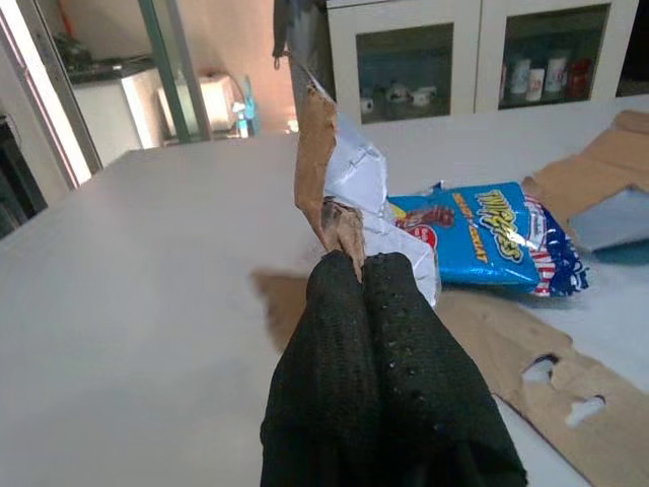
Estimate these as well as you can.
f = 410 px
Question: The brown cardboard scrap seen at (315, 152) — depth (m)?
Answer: 0.120m

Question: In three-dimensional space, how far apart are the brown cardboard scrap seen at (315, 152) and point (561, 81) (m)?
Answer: 1.197m

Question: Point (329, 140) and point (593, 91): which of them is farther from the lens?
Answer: point (593, 91)

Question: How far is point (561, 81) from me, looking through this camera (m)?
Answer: 1.073m

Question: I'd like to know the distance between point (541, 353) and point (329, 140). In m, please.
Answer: 0.155m

